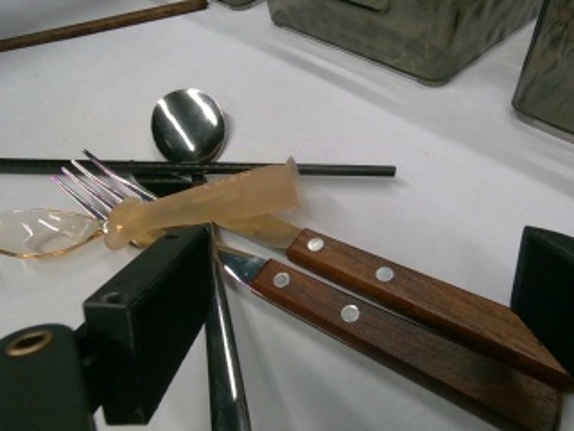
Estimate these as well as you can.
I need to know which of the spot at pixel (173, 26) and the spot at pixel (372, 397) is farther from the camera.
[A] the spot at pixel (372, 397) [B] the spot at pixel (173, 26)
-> [B]
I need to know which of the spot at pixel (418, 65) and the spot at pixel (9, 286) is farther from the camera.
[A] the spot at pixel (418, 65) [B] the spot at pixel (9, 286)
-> [A]
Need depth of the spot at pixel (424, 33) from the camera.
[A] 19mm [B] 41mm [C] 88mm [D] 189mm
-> [D]
